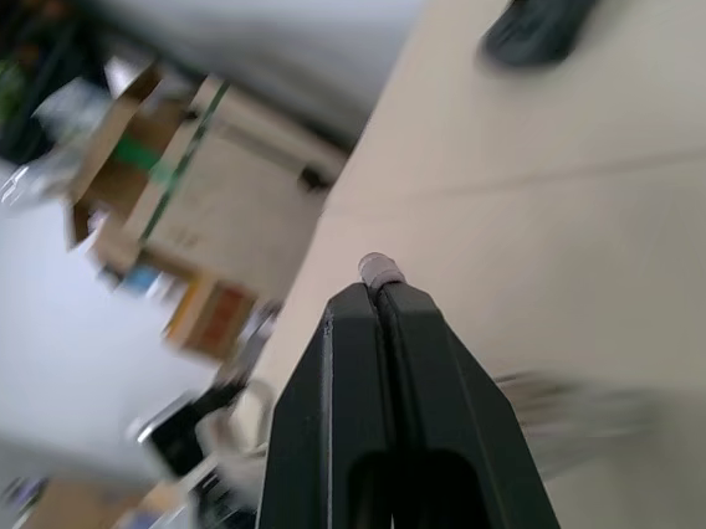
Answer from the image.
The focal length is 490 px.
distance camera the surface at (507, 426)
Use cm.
6.4 cm
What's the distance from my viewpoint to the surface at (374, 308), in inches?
3.2 in
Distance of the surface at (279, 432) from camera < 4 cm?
No
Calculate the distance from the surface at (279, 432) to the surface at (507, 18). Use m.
0.432 m
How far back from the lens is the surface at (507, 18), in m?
0.403 m
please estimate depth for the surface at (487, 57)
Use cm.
41.2 cm
